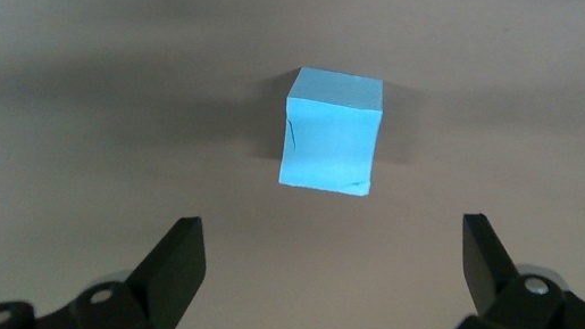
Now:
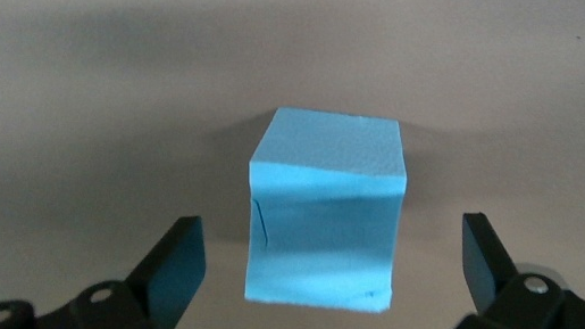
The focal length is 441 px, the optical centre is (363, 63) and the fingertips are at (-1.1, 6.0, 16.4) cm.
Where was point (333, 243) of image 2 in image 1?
[335, 145]
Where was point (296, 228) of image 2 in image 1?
[315, 138]
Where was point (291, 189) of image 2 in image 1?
[312, 115]
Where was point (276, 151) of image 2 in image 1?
[303, 93]
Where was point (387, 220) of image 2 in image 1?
[369, 136]
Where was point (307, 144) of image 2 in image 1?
[322, 89]
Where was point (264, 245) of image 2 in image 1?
[293, 149]
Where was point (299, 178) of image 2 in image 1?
[317, 108]
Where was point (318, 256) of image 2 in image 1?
[326, 154]
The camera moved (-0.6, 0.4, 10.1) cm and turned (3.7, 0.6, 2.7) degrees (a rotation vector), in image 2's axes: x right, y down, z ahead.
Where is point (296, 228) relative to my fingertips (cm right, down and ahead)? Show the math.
In image 1: (315, 138)
Lens distortion: small
Without the rotation = (315, 138) rotated by (-3.7, -0.6, -2.7) degrees = (314, 170)
Parallax in y = 170 - 228 = -58 px
Pixels from centre = 170 - 63 = 107 px
Depth = (focal length × move down - pixels from centre × move ahead) / parallax = (441 × 0.4 - 107 × 10.1) / (-58) = (176.4 - 1080.7) / (-58) = -904.3 / (-58) = 15.6 cm
Right of the camera = (x - centre x) × depth / focal length = (296 - 363) × 15.6 / 441 = -2.4 cm
Down from the camera = (y - centre y) × depth / focal length = (228 - 63) × 15.6 / 441 = 5.8 cm
From the fingertips = (right, down, depth) - fingertips = (-2.4, 5.8, 15.6) - (-1.1, 6.0, 16.4) = (-1.3, -0.2, -0.8) cm
Would closing now pinch that exact spot? yes
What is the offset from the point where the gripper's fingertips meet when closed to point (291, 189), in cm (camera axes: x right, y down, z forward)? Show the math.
In image 1: (312, 115)
Lens distortion: small
Without the rotation = (312, 115) rotated by (-3.7, -0.6, -2.7) degrees = (310, 147)
Parallax in y = 147 - 189 = -42 px
Pixels from centre = 147 - 63 = 84 px
Depth = (focal length × move down - pixels from centre × move ahead) / parallax = (441 × 0.4 - 84 × 10.1) / (-42) = (176.4 - 848.4) / (-42) = -672 / (-42) = 16.0 cm
Right of the camera = (x - centre x) × depth / focal length = (291 - 363) × 16.0 / 441 = -2.6 cm
Down from the camera = (y - centre y) × depth / focal length = (189 - 63) × 16.0 / 441 = 4.6 cm
From the fingertips = (right, down, depth) - fingertips = (-2.6, 4.6, 16.0) - (-1.1, 6.0, 16.4) = (-1.5, -1.4, -0.4) cm
Would closing now pinch that exact spot? maybe
